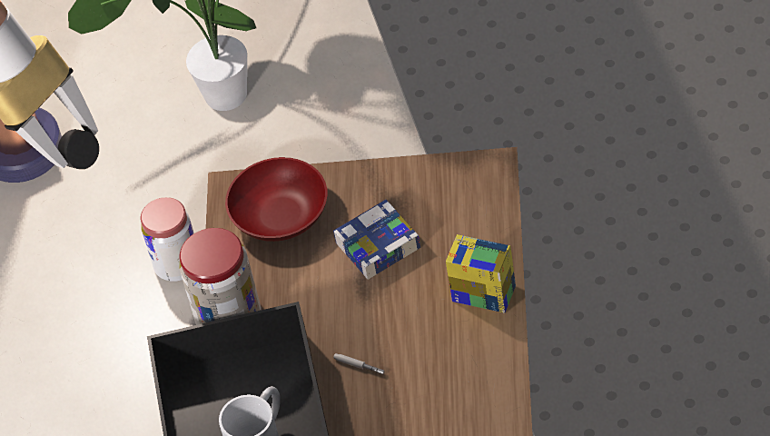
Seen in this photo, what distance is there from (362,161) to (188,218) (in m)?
0.281

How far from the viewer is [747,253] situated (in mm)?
4421

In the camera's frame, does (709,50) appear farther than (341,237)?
Yes

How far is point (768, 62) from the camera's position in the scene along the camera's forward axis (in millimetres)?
4687

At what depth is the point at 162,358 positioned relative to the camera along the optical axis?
129.12 inches

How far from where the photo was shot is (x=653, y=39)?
15.599ft

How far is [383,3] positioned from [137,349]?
5.584 feet

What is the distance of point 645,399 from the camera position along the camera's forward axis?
4.260 m

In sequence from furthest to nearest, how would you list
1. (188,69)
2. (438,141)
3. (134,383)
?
(438,141) → (188,69) → (134,383)

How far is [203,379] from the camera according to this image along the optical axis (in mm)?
3282

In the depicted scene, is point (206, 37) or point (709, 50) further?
point (709, 50)

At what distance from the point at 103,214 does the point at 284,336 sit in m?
0.352

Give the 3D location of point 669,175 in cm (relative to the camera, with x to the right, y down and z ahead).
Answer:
(51.2, -7.6, 454.9)

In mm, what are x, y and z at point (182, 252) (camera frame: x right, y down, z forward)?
(-259, 45, 3237)

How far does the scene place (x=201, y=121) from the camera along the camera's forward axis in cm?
356.3

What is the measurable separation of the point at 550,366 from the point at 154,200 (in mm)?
1178

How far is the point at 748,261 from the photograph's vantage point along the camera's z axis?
14.473 feet

